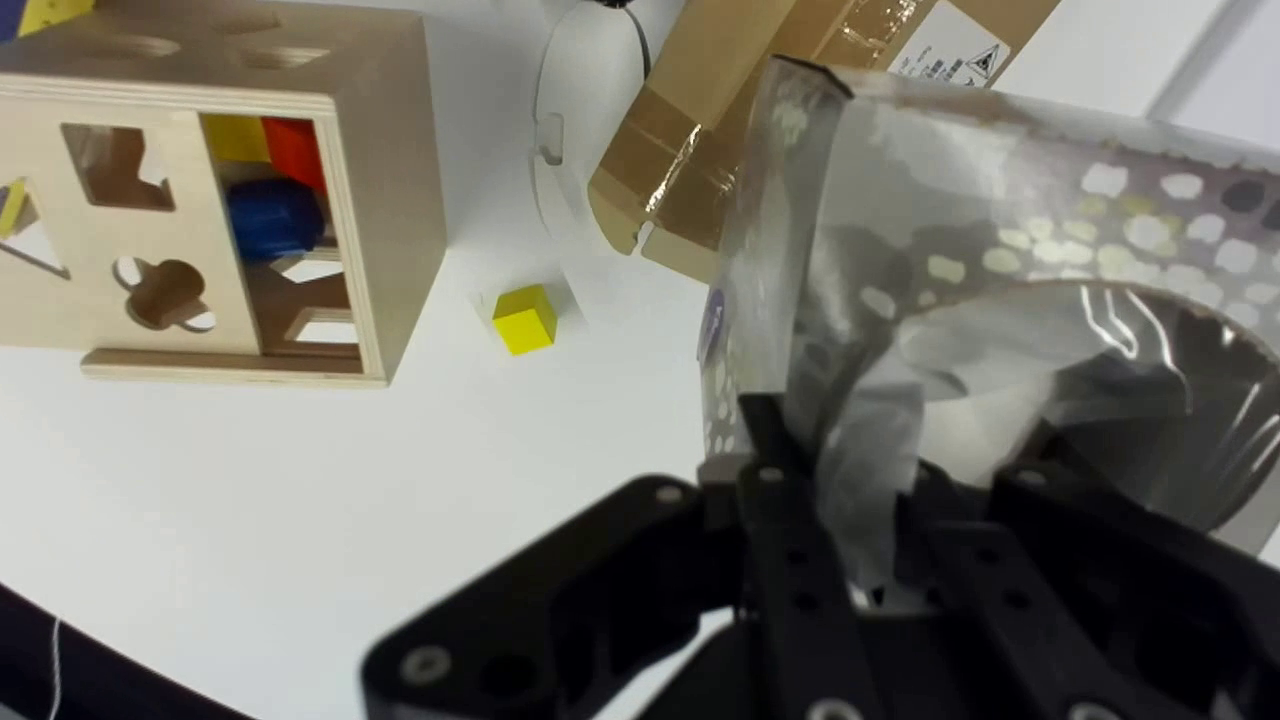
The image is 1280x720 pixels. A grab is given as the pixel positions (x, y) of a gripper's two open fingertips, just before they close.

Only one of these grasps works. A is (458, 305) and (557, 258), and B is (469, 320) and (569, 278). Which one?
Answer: B

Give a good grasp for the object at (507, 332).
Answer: [[484, 325], [573, 304]]

